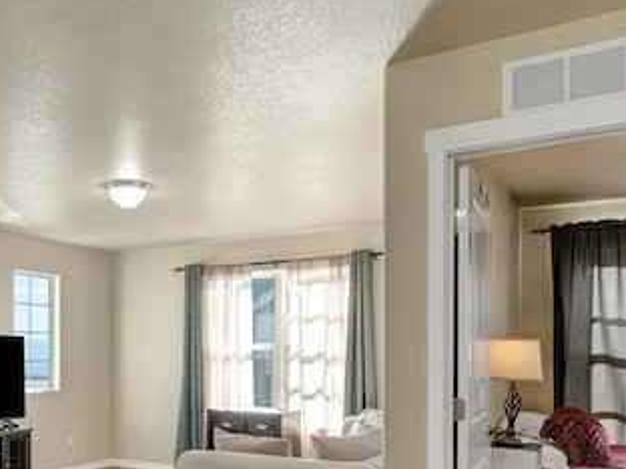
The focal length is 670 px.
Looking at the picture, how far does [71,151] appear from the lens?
373cm

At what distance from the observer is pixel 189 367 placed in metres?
6.81

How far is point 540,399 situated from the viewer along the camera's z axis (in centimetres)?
585

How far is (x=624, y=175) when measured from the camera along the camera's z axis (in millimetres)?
5060

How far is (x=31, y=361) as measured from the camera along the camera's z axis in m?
6.40

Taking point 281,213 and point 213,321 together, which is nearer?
point 281,213

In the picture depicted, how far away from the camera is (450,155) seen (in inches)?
108

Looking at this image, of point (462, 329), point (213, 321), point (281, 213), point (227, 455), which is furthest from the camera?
point (213, 321)

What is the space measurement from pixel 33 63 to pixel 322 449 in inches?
96.0

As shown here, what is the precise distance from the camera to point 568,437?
14.5ft

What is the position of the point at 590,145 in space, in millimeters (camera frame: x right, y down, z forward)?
(1527, -477, 4193)

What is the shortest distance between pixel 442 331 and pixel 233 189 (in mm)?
2519

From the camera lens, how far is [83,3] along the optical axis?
2203mm

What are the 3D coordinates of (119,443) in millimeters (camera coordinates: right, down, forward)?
(-2204, 2391, 7212)

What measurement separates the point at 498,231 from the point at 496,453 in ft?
6.20

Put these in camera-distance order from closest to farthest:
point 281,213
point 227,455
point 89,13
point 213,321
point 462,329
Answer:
point 89,13, point 462,329, point 227,455, point 281,213, point 213,321

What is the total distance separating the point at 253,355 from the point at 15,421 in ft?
7.99

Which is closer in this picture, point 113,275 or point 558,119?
point 558,119

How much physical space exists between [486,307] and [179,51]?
1.95m

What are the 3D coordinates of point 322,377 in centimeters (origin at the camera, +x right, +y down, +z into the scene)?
(7, 138, 639)

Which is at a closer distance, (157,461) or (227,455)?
(227,455)

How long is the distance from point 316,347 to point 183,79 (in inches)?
160

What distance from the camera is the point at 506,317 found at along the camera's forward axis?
5.38 metres
